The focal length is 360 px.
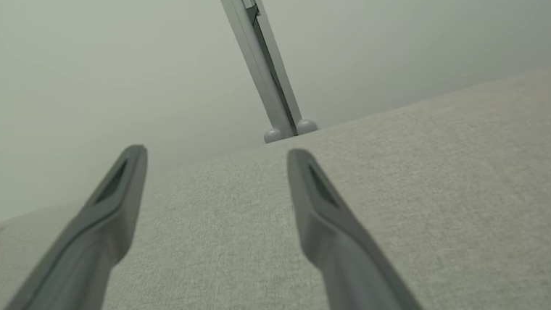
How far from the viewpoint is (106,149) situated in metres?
0.78

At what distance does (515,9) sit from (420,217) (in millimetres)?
516

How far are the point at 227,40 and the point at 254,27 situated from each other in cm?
5.4

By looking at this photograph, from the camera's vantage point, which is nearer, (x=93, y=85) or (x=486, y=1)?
(x=486, y=1)

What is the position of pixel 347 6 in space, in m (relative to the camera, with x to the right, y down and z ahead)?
(0.119, -0.249, 0.607)

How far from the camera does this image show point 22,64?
0.68 m

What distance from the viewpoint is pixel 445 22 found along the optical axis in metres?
0.62

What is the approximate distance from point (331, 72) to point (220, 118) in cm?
23.6

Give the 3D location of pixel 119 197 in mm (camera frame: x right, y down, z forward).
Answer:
(-37, 10, 81)

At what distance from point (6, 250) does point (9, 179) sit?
55.5 centimetres

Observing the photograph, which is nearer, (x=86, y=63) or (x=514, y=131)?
(x=514, y=131)

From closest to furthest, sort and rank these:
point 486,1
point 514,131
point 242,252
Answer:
point 242,252
point 514,131
point 486,1

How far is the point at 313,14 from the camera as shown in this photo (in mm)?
615

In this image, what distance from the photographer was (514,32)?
61.9cm

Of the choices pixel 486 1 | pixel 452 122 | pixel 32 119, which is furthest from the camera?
pixel 32 119

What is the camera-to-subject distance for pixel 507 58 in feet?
2.11

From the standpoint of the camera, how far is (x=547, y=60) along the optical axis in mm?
638

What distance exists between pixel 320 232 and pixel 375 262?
0.01 meters

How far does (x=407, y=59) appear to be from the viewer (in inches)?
25.63

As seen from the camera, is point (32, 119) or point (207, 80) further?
point (32, 119)

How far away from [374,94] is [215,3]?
1.096 ft

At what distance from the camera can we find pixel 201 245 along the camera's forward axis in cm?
30.6

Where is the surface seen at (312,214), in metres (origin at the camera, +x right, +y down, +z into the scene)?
(0.008, 0.014, 0.085)
